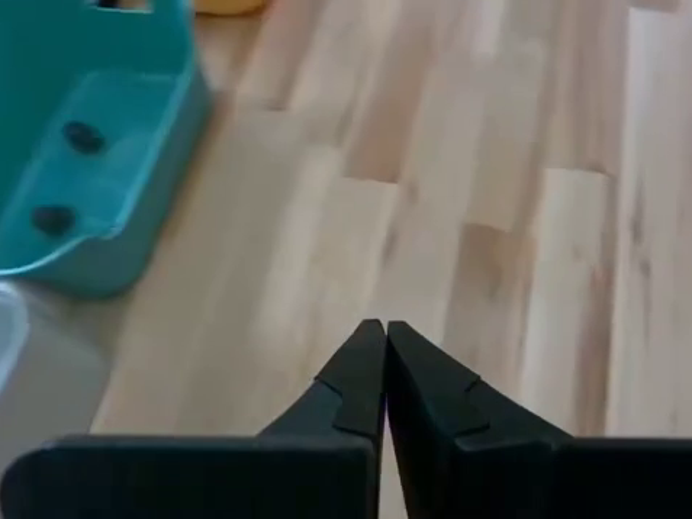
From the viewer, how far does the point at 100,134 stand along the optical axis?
1.132 ft

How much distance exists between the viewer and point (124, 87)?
0.358 meters

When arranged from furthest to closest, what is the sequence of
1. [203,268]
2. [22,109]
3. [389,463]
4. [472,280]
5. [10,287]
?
[22,109]
[203,268]
[472,280]
[389,463]
[10,287]

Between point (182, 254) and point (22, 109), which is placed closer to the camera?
point (182, 254)

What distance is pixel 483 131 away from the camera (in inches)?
12.17

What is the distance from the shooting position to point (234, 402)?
0.852 ft

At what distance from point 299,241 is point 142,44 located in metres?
0.187

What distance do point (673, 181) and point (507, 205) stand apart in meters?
0.099

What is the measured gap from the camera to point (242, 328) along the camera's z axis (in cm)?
27.6

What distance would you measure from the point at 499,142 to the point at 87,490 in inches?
12.18

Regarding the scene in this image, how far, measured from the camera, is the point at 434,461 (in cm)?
6.8

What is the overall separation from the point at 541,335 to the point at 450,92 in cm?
17.6

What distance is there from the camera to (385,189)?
0.988 feet

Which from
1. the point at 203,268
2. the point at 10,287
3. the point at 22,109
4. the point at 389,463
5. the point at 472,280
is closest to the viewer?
the point at 10,287

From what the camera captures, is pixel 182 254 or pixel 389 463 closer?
pixel 389 463

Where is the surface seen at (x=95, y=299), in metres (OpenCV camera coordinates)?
(-0.154, 0.025, 0.286)

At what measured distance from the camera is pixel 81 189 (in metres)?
0.328

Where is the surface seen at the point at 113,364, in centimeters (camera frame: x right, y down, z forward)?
(-13.8, 6.3, 27.7)

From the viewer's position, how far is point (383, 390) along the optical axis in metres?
0.072

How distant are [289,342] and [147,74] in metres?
0.239

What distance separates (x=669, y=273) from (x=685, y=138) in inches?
3.68

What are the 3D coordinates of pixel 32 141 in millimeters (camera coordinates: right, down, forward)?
(-227, -85, 337)

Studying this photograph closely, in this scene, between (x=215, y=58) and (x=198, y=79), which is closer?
(x=198, y=79)
